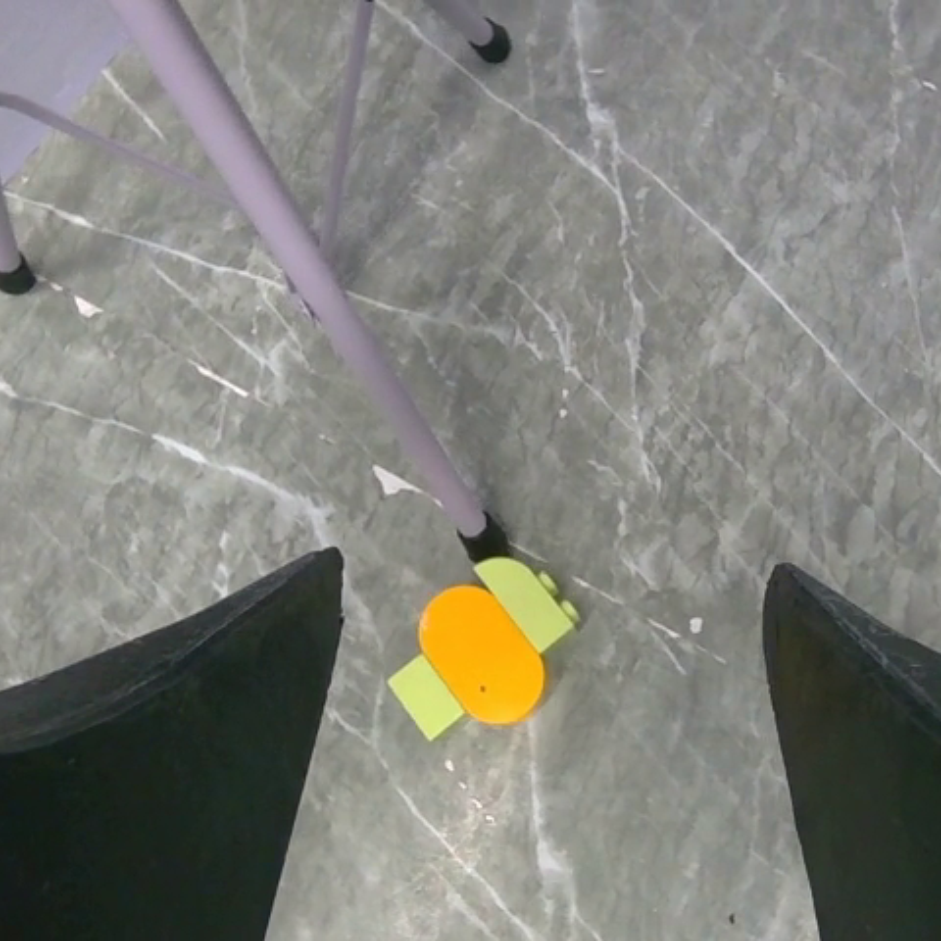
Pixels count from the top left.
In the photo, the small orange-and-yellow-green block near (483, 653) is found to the left of the gripper.
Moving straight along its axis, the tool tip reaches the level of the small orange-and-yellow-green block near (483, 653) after 8.7 cm.
